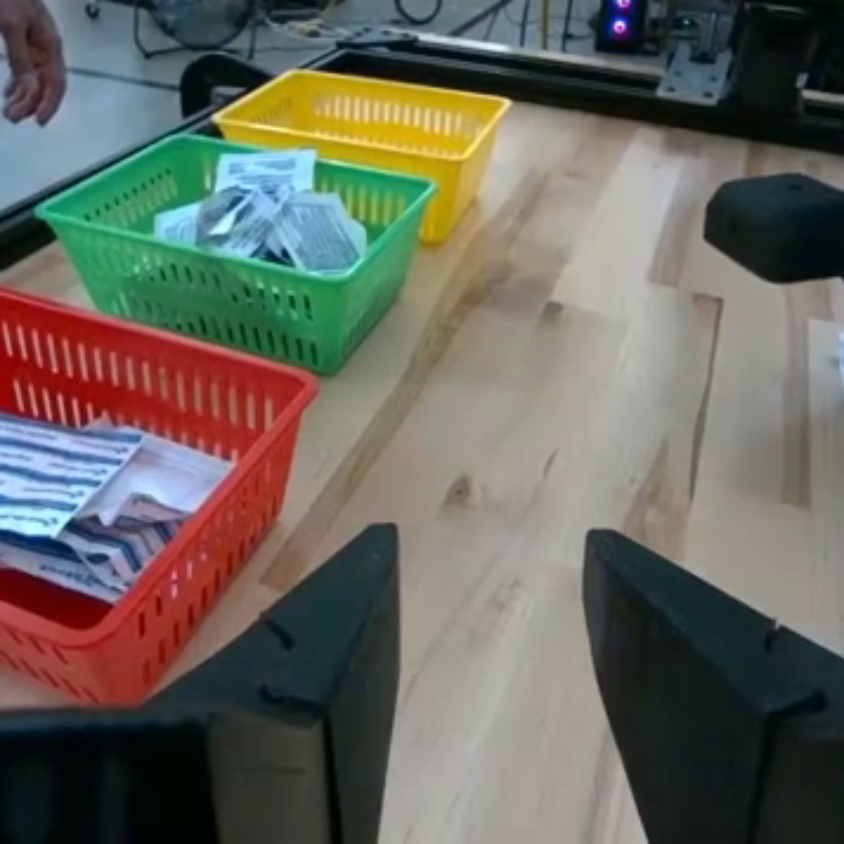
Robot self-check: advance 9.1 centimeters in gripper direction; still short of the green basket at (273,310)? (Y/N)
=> Y
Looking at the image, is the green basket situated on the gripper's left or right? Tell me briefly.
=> Confirmed: left.
